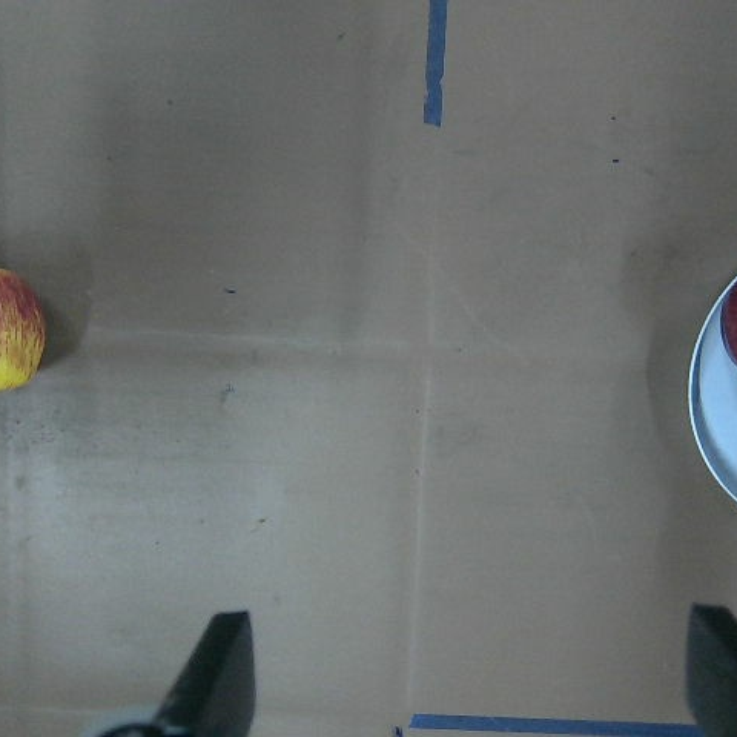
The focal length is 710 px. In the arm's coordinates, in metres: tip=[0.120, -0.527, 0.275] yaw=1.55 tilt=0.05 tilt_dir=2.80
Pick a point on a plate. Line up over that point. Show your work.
Plate: pixel (728, 406)
Spot straight below the gripper: (429, 441)
Offset right in the picture ≈ 0.179 m
Offset up in the picture ≈ 0.020 m
Picture right, in the arm's axes = (cos(yaw), sin(yaw)) = (cos(1.55), sin(1.55)) = (0.021, 1.000)
Picture up, in the arm's axes = (-sin(yaw), cos(yaw)) = (-1.000, 0.021)
Move = offset right · picture right + offset up · picture up = 0.179 · (0.021, 1.000) + 0.020 · (-1.000, 0.021) = (-0.016, 0.179) m
Goal = tip + move = (0.120, -0.527) + (-0.016, 0.179) = (0.104, -0.348) m
Length of the move = √((-0.016)² + 0.179²) = 0.180 m
Lined up already (within 0.02 m)? 0.180 ≥ 0.02, so no
